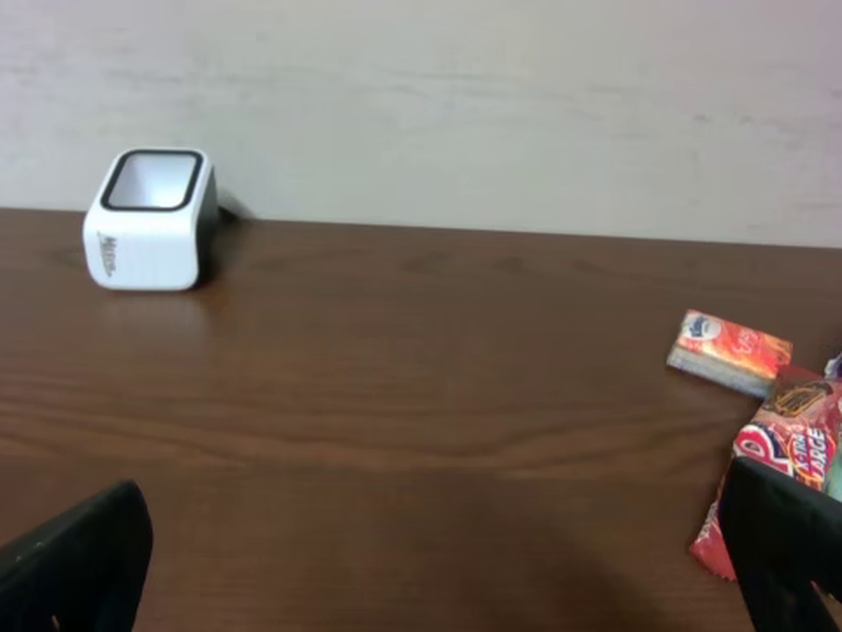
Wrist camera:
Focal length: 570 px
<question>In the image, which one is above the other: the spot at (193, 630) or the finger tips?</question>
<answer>The finger tips.</answer>
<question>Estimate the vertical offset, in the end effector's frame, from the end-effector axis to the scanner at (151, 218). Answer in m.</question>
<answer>0.042 m down.</answer>
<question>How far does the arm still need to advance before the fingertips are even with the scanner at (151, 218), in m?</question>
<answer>0.349 m.</answer>
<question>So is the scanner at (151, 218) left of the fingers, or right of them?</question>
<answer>Left.</answer>
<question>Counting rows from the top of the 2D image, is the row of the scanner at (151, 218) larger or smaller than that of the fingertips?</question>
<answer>Smaller.</answer>
